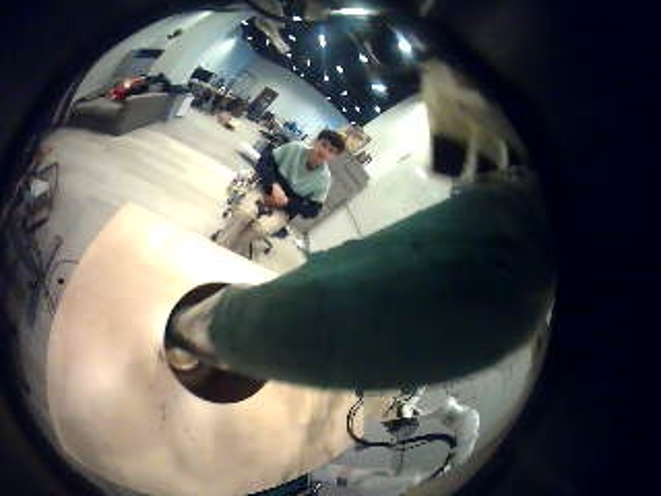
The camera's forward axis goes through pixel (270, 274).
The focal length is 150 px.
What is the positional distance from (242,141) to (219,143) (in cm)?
76.9

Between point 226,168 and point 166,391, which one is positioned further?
point 226,168

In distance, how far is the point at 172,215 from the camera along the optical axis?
115.5 cm

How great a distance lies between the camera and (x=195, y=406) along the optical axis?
238 millimetres

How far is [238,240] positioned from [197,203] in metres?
0.739

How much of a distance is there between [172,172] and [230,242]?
118.9cm

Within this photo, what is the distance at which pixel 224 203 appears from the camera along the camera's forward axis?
162.5 cm

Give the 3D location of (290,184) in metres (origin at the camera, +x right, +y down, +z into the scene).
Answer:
(0.107, -0.560, 0.870)

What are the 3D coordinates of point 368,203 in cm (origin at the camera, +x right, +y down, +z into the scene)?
(121.3, -90.9, 165.5)

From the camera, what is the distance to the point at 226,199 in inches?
66.05

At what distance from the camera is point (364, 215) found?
1660 mm

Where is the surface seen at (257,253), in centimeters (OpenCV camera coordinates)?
(-16.3, -22.9, 158.4)

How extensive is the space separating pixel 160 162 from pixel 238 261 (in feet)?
6.024

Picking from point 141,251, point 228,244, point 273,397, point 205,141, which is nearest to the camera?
point 141,251

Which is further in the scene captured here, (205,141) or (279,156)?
(205,141)

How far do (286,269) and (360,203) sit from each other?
1350mm

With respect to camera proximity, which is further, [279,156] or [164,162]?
[164,162]

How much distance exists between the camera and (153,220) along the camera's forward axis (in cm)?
34.7

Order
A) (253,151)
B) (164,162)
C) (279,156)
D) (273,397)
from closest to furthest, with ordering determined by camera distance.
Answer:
(273,397) → (279,156) → (164,162) → (253,151)

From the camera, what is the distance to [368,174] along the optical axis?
1.643 metres

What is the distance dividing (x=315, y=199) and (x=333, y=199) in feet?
4.840

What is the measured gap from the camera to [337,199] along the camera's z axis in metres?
2.050

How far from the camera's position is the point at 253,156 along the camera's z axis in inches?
94.80
